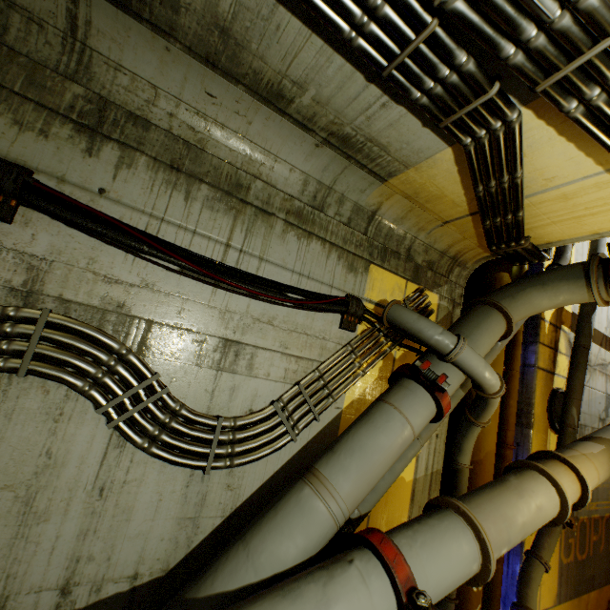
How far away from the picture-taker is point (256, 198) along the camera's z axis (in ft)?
9.73

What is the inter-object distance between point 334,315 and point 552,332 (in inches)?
208

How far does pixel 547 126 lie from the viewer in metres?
2.23

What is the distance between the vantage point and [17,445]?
2002 millimetres

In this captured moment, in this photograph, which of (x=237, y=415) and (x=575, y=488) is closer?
(x=237, y=415)

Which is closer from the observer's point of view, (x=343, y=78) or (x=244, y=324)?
(x=343, y=78)

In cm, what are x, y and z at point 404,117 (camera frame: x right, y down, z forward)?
(79, -149, 242)

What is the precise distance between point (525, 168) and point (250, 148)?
246cm

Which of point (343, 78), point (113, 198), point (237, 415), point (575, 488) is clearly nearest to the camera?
point (343, 78)

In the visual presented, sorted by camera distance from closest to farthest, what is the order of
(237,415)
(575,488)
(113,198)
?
(113,198) < (237,415) < (575,488)

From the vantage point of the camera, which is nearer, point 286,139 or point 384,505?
point 286,139

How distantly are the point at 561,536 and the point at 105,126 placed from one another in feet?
30.2

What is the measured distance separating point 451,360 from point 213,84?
3.31m

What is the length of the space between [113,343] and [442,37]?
2.87m

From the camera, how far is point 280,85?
2.38 meters

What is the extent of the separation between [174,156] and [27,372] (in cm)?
194

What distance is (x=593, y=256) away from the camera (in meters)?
3.54

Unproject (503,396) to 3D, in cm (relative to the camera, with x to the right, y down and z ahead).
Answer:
(346, 159, 531)

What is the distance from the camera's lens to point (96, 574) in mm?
2172

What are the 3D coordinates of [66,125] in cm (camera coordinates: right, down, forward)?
(-175, -132, 223)

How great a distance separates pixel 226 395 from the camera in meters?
2.71

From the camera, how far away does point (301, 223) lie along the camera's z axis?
3211 mm

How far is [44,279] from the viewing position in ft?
6.95
